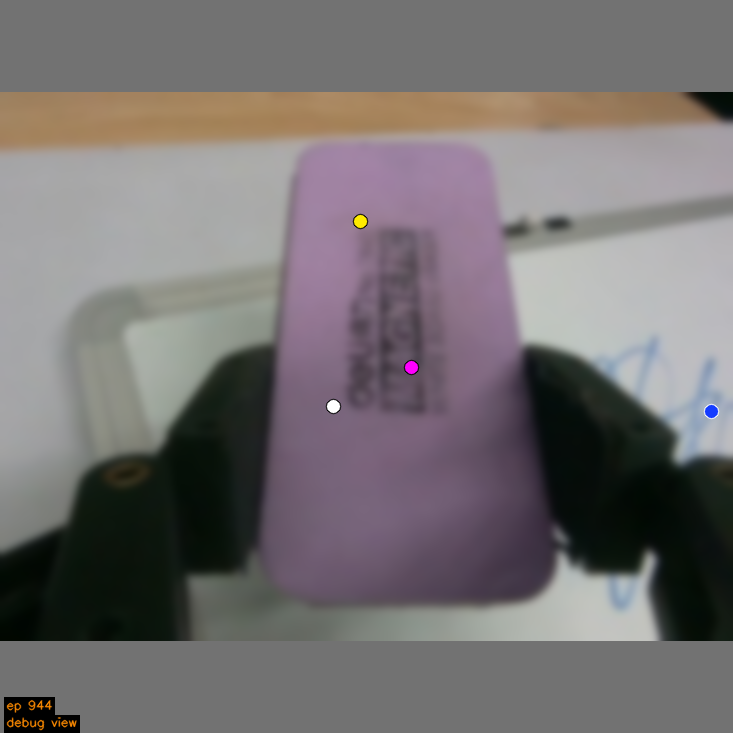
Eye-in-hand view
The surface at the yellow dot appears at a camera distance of 10.3 cm.
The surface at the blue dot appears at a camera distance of 23.2 cm.
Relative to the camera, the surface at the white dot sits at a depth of 9.1 cm.
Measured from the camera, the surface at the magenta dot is 9.3 cm away.
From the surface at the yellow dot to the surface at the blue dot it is 21.1 cm.
